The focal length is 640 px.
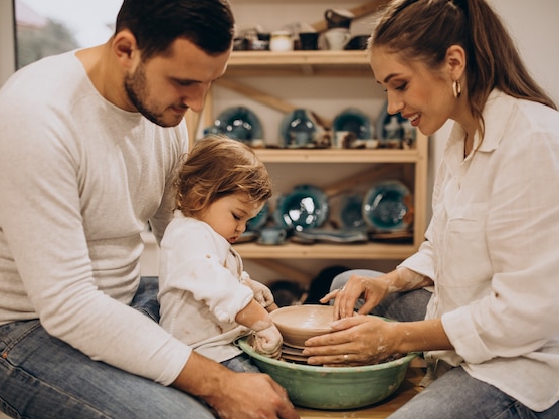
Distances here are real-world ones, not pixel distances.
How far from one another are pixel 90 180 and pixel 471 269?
926 mm

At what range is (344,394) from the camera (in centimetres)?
154

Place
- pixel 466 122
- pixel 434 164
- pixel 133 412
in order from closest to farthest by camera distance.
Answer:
pixel 133 412, pixel 466 122, pixel 434 164

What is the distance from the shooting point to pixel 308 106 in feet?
12.7

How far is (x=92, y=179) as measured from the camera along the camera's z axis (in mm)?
1511

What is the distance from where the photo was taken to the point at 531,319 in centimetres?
138

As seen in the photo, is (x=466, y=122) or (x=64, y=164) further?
(x=466, y=122)

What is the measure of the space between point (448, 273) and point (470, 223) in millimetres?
146

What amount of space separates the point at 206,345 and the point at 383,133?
231cm

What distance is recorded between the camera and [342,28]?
343 centimetres

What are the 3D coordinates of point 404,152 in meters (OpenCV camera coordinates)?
(0.66, -0.30, 3.36)

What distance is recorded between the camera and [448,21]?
5.11 feet

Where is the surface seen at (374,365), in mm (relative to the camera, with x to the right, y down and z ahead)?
(225, 370, 1522)

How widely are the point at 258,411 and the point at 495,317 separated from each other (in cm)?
56

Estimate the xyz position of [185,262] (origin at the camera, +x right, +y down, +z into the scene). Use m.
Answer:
(-0.23, 0.13, 1.58)

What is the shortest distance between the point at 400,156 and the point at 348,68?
0.70 metres

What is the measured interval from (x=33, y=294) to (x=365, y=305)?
35.8 inches

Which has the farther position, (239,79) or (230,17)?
(239,79)

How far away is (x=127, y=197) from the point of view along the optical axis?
1609 mm

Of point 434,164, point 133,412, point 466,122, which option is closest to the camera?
point 133,412

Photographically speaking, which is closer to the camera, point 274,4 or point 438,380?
point 438,380

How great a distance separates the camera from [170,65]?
1468 millimetres

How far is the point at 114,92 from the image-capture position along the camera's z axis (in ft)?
5.07
